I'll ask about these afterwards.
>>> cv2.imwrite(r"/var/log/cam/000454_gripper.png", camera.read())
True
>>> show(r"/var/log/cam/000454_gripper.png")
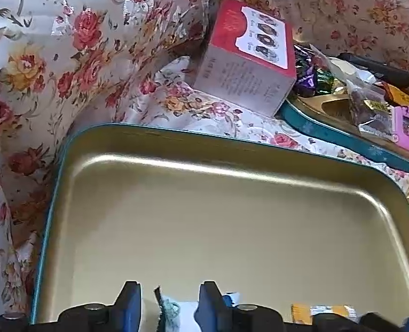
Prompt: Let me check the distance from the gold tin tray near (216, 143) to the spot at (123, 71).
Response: I get 9 cm.

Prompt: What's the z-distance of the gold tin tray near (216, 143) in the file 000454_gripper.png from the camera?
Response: The depth is 30 cm.

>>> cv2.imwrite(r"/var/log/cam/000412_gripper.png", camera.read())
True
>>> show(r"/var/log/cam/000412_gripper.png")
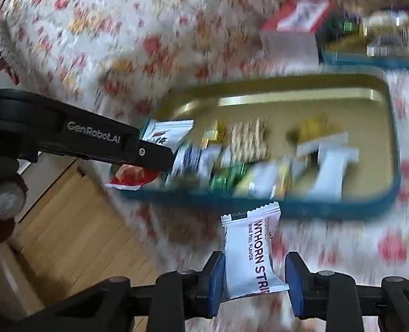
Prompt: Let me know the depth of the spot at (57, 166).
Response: About 182 cm.

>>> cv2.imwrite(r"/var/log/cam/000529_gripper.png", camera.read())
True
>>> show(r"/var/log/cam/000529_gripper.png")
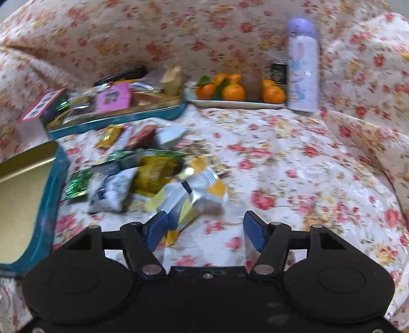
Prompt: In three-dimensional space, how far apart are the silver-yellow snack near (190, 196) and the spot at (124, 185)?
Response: About 7 cm.

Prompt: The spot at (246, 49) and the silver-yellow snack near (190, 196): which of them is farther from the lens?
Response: The spot at (246, 49), by depth.

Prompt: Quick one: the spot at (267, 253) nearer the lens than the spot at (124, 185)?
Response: Yes.

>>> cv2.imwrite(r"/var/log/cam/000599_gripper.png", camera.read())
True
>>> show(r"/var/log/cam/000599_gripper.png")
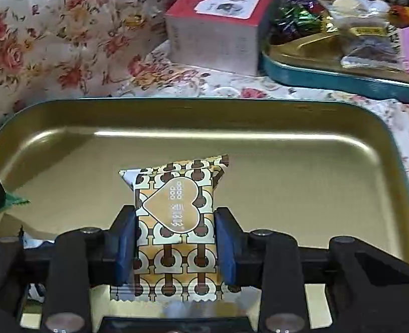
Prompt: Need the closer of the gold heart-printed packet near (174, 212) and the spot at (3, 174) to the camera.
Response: It's the gold heart-printed packet near (174, 212).

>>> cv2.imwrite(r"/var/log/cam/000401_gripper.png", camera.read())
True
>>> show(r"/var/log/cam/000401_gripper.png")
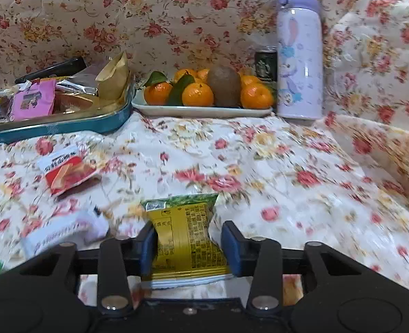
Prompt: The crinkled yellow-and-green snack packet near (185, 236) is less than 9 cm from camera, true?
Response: No.

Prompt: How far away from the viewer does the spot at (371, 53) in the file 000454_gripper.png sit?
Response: 53 cm or so.

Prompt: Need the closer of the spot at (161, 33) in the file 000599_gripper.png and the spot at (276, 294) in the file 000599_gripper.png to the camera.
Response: The spot at (276, 294) in the file 000599_gripper.png is closer.

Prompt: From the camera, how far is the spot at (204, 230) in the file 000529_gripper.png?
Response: It's 16 cm away.

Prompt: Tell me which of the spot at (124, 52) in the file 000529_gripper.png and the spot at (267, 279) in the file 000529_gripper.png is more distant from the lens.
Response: The more distant is the spot at (124, 52) in the file 000529_gripper.png.

